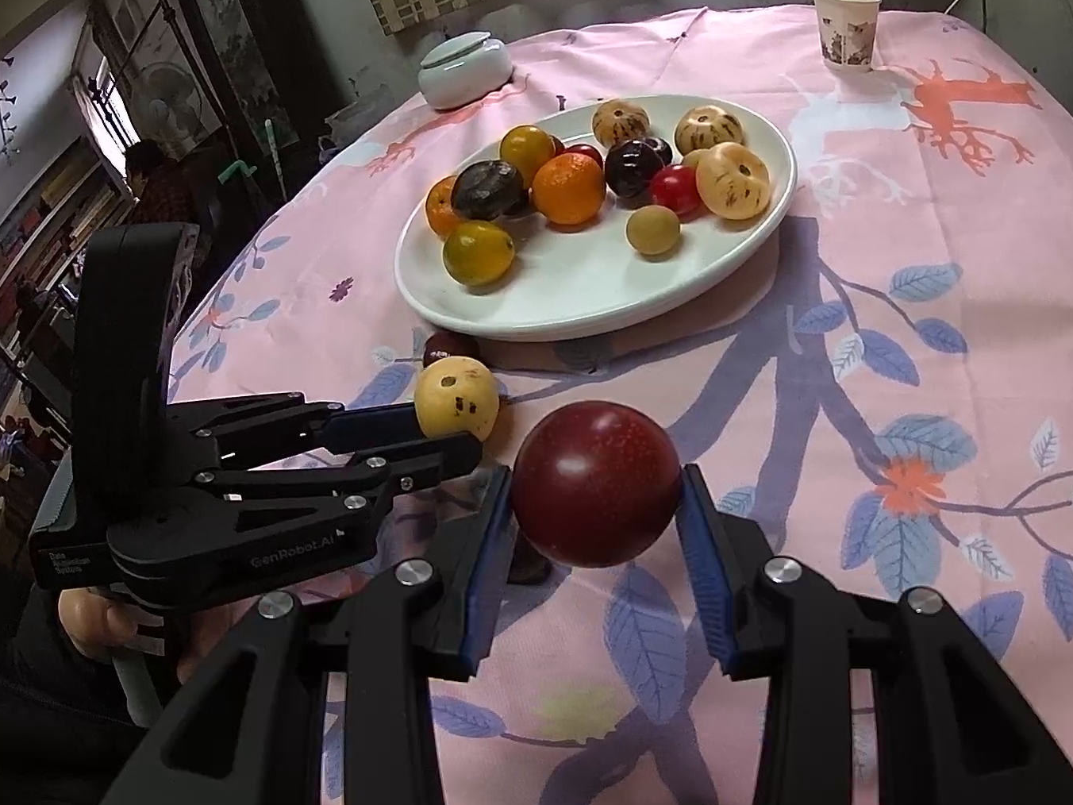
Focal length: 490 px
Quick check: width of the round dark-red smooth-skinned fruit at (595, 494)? A gripper closing on the round dark-red smooth-skinned fruit at (595, 494) needs an opening of about 3.8 cm.
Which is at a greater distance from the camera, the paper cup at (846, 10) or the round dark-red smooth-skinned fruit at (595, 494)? Of the paper cup at (846, 10) and the round dark-red smooth-skinned fruit at (595, 494), the more distant from the viewpoint is the paper cup.
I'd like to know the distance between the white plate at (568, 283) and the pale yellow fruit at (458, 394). As the crow flies, the white plate at (568, 283) to the pale yellow fruit at (458, 394) is 9.9 cm.
